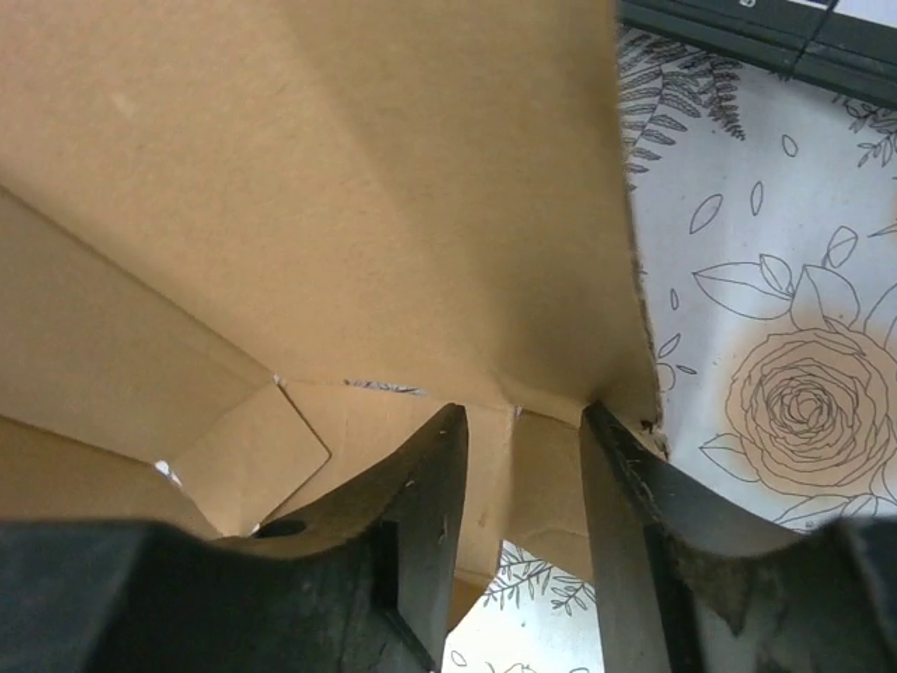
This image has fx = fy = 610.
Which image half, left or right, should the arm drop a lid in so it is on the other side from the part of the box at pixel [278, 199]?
right

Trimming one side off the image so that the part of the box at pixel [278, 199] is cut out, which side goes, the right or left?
left

